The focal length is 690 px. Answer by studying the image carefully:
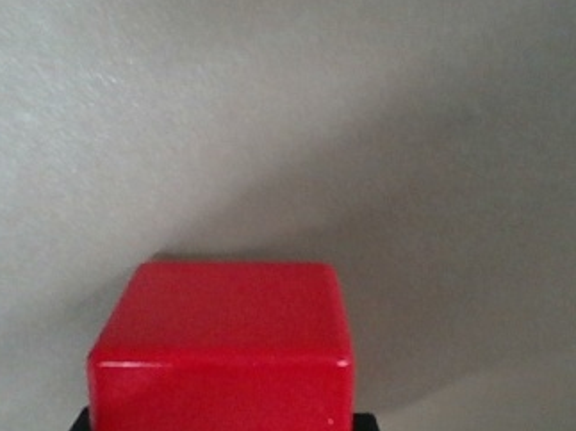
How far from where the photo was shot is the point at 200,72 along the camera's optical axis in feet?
0.534

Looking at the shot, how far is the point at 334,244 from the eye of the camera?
0.174m

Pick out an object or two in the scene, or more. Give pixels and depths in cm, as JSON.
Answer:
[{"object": "red block", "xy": [218, 403], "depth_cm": 13.2}]

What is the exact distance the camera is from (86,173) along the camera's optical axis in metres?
0.169

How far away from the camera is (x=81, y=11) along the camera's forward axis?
0.520 feet

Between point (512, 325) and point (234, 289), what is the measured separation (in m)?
0.075

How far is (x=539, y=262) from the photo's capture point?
176 millimetres

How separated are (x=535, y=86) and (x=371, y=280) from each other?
61mm

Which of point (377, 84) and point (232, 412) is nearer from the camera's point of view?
point (232, 412)

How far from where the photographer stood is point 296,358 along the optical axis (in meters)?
0.131

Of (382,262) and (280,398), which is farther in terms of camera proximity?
(382,262)

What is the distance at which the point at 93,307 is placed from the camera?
17.8 cm

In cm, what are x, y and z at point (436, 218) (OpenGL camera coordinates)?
(3.7, -0.1, -17.3)

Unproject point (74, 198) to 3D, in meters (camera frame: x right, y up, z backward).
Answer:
(-0.053, 0.004, -0.170)

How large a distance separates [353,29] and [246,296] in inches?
2.62

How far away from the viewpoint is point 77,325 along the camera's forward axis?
0.179 m

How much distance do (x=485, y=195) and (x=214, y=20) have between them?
0.078 metres
